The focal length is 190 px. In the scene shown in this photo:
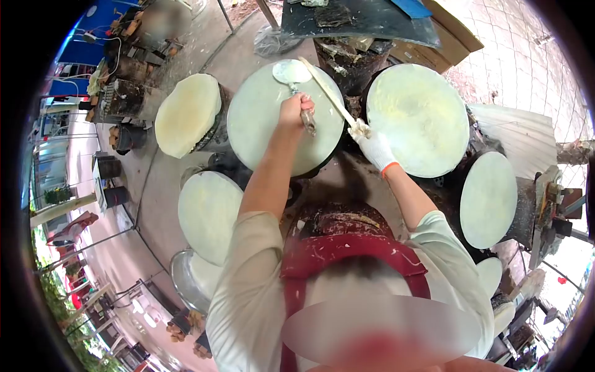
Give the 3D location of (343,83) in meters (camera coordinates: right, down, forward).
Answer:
(0.175, -0.605, 0.868)

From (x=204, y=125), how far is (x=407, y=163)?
2.336 ft

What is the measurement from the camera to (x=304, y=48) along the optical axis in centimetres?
116.9

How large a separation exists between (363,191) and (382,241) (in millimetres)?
1039

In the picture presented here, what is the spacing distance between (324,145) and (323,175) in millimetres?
776

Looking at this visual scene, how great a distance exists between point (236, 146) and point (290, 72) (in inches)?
11.69

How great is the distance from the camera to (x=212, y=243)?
65.0cm

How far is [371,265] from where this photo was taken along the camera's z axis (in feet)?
0.88

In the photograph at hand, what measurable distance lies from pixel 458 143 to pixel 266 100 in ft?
2.16

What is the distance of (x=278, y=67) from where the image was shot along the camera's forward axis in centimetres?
48.6

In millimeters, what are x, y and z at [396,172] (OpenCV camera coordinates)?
(199, -60, 410)

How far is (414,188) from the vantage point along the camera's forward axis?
39.3 cm

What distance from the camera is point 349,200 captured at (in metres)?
1.33

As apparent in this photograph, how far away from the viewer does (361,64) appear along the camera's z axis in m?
0.63

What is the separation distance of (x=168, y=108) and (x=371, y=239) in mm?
909

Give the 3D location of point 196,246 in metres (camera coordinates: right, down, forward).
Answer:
(-0.472, 0.200, 0.668)

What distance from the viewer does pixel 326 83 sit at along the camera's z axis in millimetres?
491

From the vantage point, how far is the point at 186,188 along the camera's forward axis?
627mm
